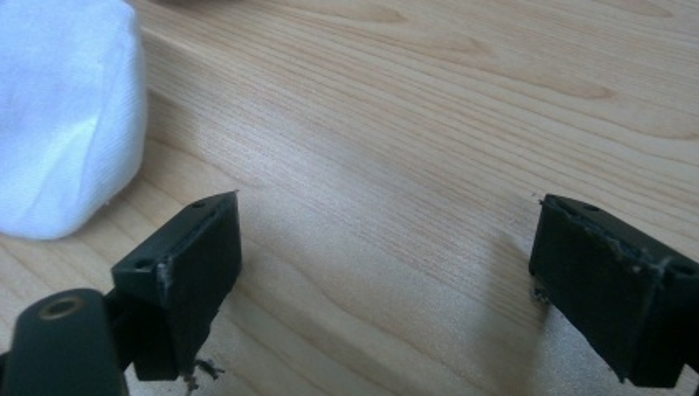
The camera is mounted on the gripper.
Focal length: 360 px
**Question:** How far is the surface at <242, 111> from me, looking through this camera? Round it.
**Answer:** Somewhere near 13cm.

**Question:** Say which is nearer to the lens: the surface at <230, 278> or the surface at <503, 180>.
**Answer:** The surface at <230, 278> is closer.

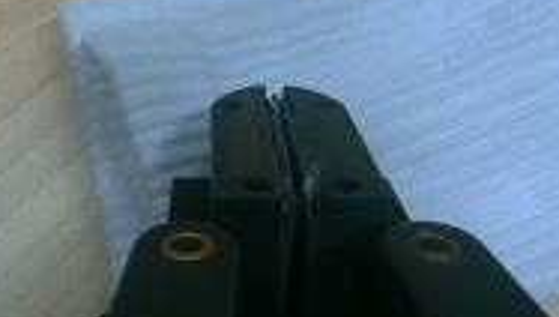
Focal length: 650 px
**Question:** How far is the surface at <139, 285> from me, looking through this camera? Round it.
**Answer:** Somewhere near 6cm.

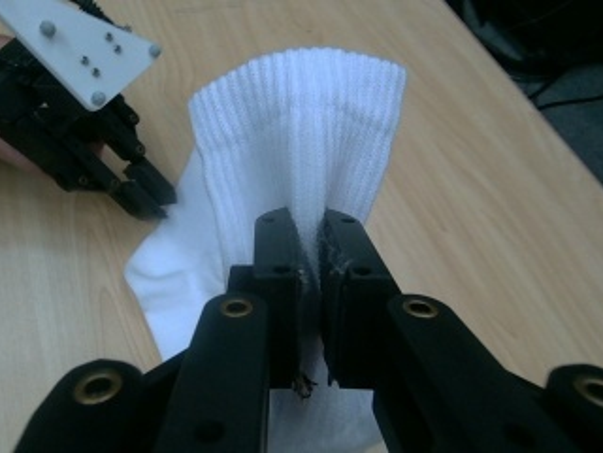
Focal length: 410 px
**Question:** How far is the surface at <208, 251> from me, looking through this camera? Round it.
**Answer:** Somewhere near 31cm.

